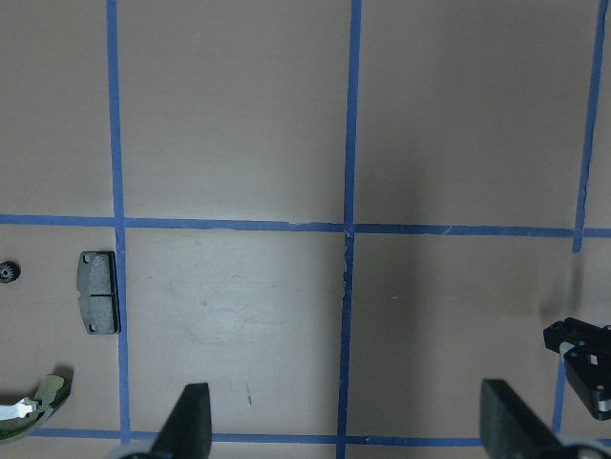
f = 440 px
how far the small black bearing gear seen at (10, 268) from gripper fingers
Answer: 44.3 cm
